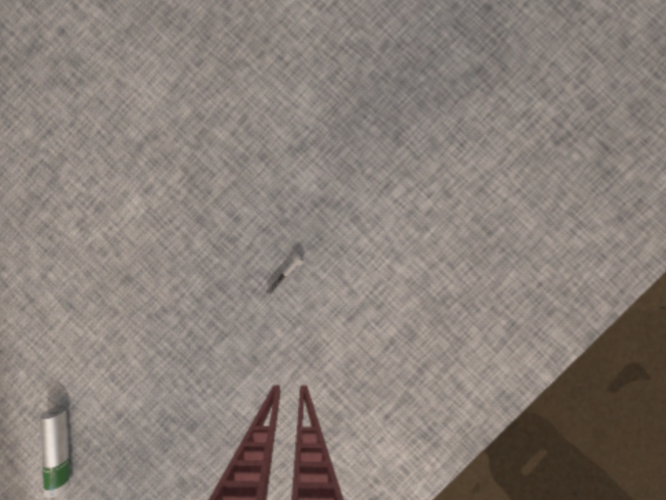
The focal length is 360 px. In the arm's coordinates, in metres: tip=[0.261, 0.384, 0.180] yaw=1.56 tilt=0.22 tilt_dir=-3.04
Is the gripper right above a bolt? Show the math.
Bolt: at (286, 272)
Where the gripper would land: (310, 286)
Gap right in the image ≈ -0.019 m
Gap up in the image ≈ 0.013 m
Image right, in the arm's axes = (cos(yaw), sin(yaw)) = (cos(1.56), sin(1.56)) = (0.011, 1.000)
Image up, in the arm's axes = (-sin(yaw), cos(yaw)) = (-1.000, 0.011)
Move = gap right × image right + gap up × image up = -0.019 × (0.011, 1.000) + 0.013 × (-1.000, 0.011) = (-0.013, -0.019) m
Goal = tip + move = (0.261, 0.384) + (-0.013, -0.019) = (0.248, 0.365) m
Distance to move = √((-0.013)² + (-0.019)²) = 0.023 m
Lined up (within 0.02 m)? 0.023 ≥ 0.02, so no
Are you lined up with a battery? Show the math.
Battery: at (55, 451)
Where the gripper would land: (310, 286)
Gap right in the image ≈ -0.206 m
Gap up in the image ≈ -0.135 m
Image right, in the arm's axes = (cos(yaw), sin(yaw)) = (cos(1.56), sin(1.56)) = (0.011, 1.000)
Image up, in the arm's axes = (-sin(yaw), cos(yaw)) = (-1.000, 0.011)
Move = gap right × image right + gap up × image up = -0.206 × (0.011, 1.000) + (-0.135) × (-1.000, 0.011) = (0.133, -0.207) m
Goal = tip + move = (0.261, 0.384) + (0.133, -0.207) = (0.394, 0.177) m
Distance to move = √(0.133² + (-0.207)²) = 0.246 m
Lined up (within 0.02 m)? 0.246 ≥ 0.02, so no
